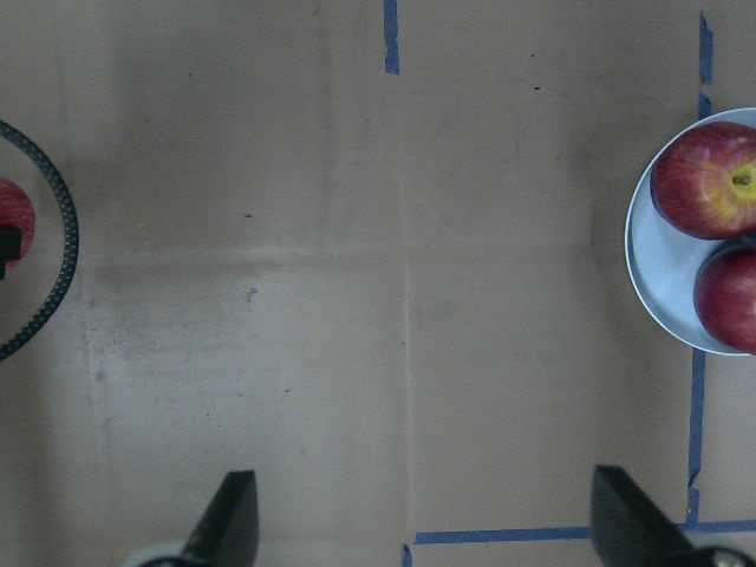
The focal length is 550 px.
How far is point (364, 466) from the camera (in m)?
0.444
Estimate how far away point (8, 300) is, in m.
0.427
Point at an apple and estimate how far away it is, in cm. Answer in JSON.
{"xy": [704, 174], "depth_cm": 35.3}
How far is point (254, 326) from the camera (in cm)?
43.1
